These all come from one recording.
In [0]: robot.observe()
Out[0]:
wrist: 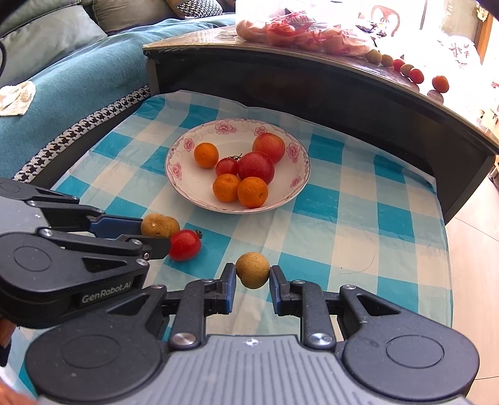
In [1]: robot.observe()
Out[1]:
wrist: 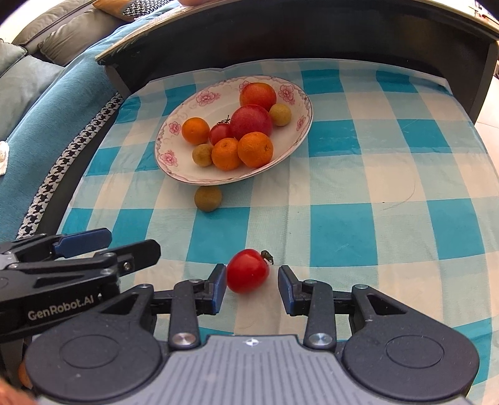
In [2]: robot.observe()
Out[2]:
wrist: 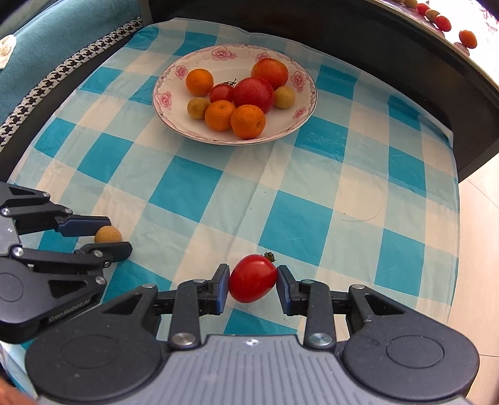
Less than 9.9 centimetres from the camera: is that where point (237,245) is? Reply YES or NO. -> NO
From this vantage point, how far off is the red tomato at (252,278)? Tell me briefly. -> I'd say 13.4 centimetres.
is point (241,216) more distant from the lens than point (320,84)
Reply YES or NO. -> NO
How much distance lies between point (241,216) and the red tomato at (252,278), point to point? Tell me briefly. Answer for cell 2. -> Somewhere around 8.4 centimetres.
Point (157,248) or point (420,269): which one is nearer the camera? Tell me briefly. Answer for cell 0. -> Closer: point (157,248)
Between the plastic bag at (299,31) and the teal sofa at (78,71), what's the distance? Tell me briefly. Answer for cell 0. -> 36.9 centimetres or so.
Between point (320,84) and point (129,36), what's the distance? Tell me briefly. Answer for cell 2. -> Just about 36.9 centimetres.
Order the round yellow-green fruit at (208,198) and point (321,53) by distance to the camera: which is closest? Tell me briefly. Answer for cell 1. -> Should be the round yellow-green fruit at (208,198).
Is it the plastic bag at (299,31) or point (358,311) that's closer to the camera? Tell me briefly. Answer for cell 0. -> Point (358,311) is closest.
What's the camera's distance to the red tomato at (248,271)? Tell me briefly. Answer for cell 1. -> It's about 14.5 centimetres away.
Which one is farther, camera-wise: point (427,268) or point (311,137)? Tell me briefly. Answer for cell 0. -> The farther one is point (311,137).
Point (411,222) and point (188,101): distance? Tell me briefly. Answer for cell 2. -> Looks like 28.8 centimetres.
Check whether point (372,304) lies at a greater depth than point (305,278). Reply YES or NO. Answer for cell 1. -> NO
